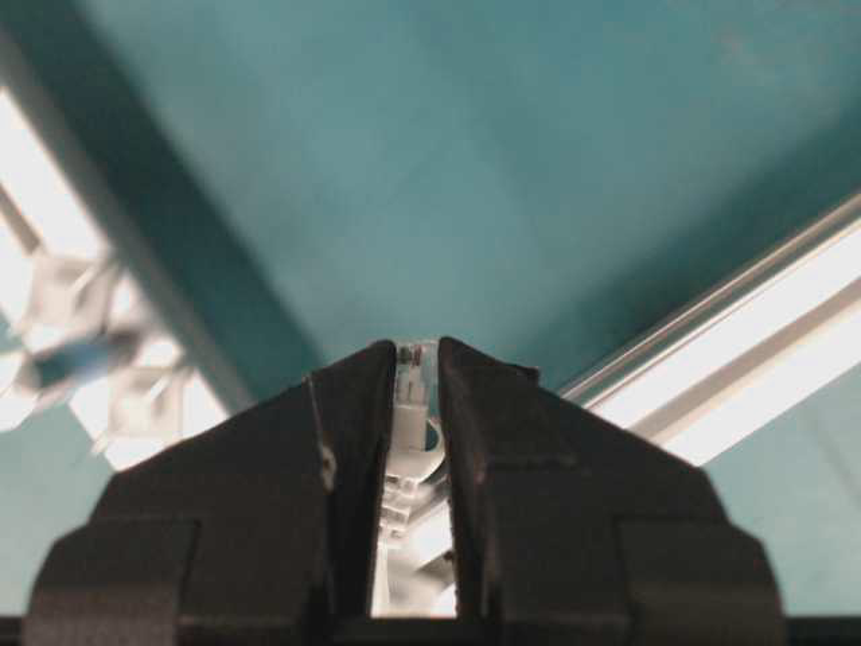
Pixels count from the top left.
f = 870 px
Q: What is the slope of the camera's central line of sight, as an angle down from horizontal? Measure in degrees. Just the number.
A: 85
